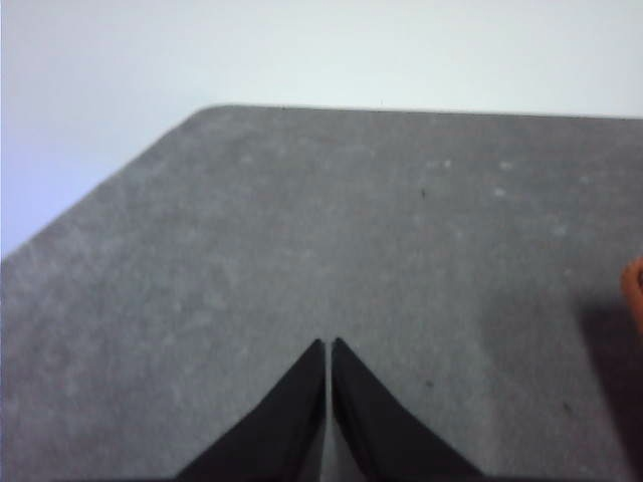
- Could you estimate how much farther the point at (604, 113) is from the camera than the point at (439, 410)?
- 43.8 cm
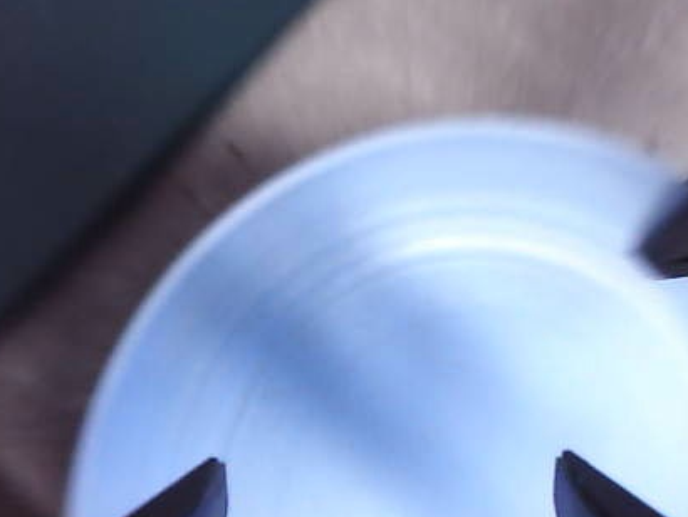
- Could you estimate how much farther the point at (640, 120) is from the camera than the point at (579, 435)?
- 9.0 cm
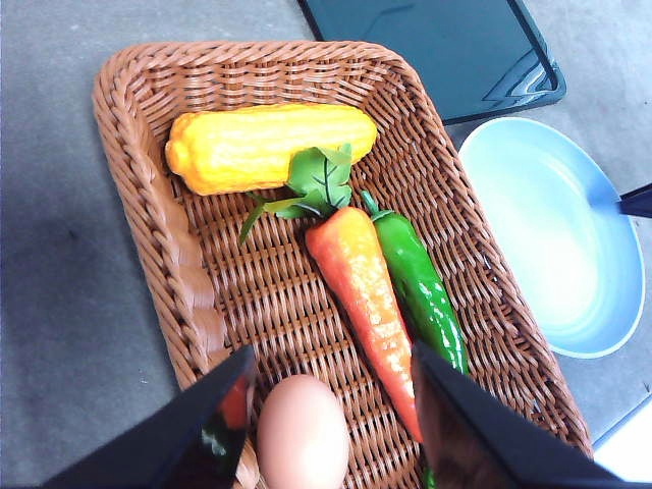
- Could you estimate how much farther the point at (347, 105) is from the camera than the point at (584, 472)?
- 25.0 cm
